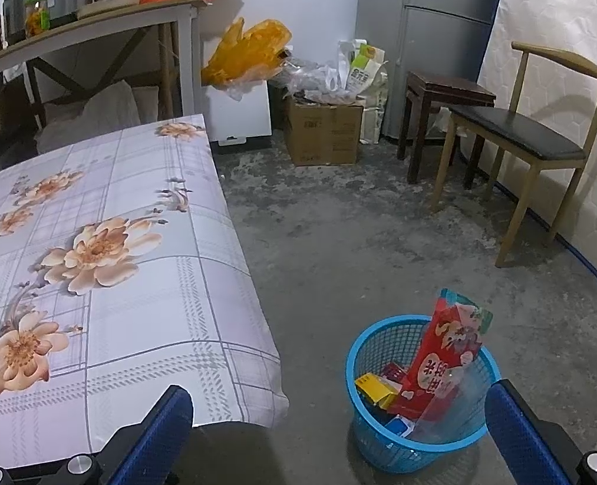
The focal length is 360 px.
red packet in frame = True.
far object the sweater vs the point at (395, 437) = Sweater not visible.
